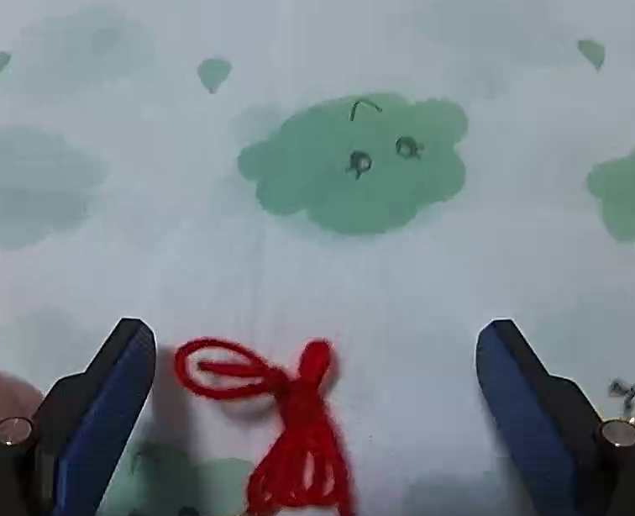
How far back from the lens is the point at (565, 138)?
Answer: 14.4 cm.
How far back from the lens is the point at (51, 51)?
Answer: 15.9 cm.
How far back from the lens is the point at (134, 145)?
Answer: 14.7 cm.
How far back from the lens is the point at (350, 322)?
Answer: 13.0 cm.
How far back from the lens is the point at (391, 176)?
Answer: 14.2 cm.
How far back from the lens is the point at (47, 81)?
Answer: 15.5 cm.
